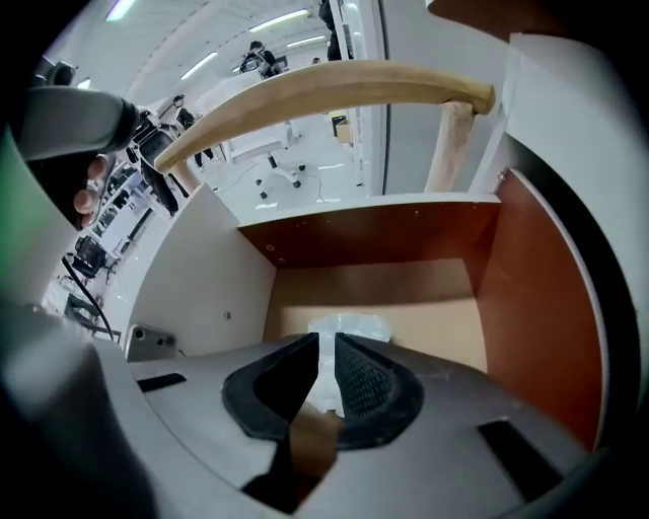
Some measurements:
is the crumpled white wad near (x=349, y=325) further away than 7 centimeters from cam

yes

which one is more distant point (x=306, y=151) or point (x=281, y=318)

point (x=306, y=151)

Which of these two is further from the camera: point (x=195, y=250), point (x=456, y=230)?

point (x=456, y=230)

